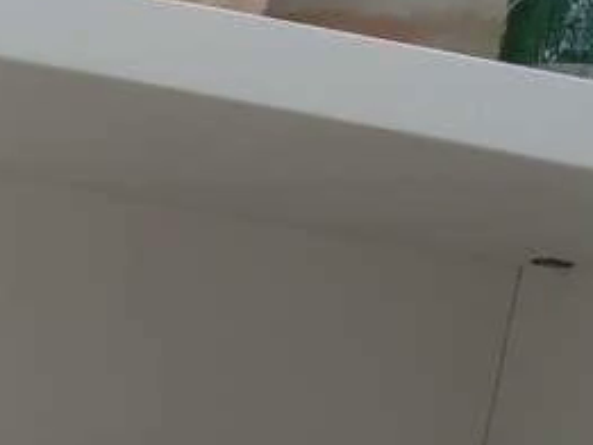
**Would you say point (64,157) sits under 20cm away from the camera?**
no

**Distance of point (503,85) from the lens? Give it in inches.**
7.3in

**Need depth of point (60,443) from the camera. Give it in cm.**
40.3cm

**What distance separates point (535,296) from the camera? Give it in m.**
0.405m

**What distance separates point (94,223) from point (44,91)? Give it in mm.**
212mm

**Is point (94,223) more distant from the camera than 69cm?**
no

